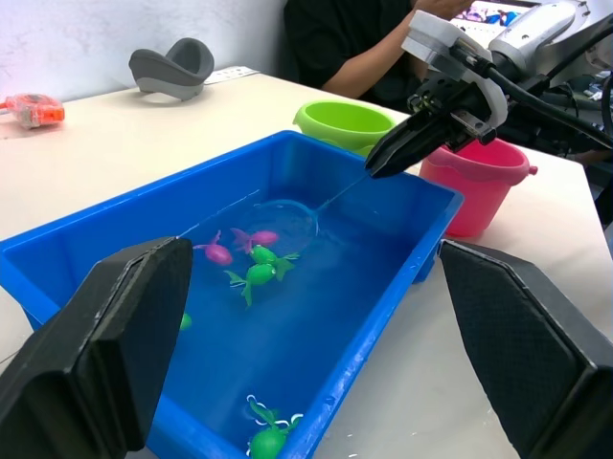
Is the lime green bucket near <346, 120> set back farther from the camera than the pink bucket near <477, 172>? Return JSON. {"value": true}
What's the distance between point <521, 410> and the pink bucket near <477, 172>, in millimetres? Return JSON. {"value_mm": 327}
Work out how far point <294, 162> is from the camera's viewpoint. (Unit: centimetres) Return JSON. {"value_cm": 41.5}
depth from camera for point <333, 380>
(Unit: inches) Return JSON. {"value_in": 6.5}
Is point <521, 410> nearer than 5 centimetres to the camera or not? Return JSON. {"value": false}
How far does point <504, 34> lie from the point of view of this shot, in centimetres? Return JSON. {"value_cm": 30.7}
